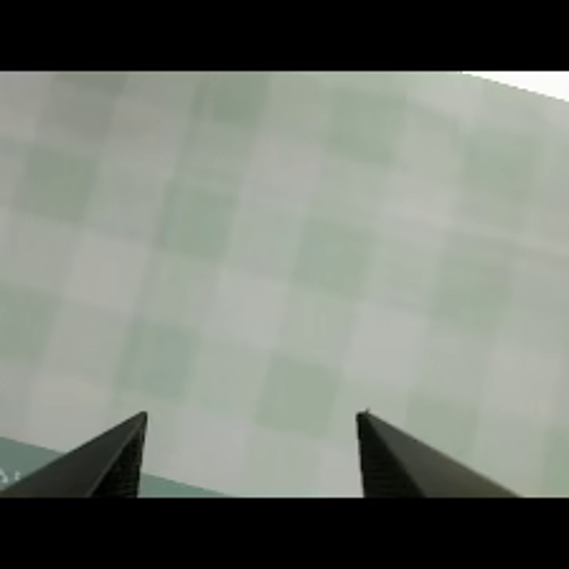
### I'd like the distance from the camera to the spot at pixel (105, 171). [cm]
32.3 centimetres.

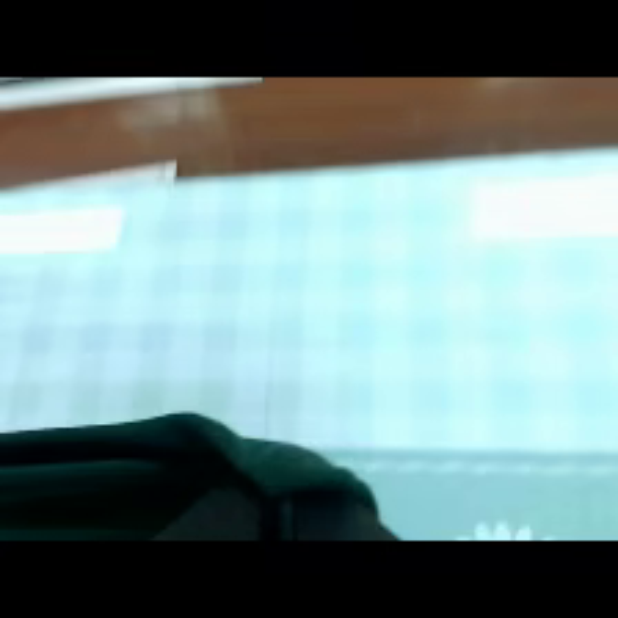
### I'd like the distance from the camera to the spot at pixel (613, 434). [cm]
37.2 centimetres.

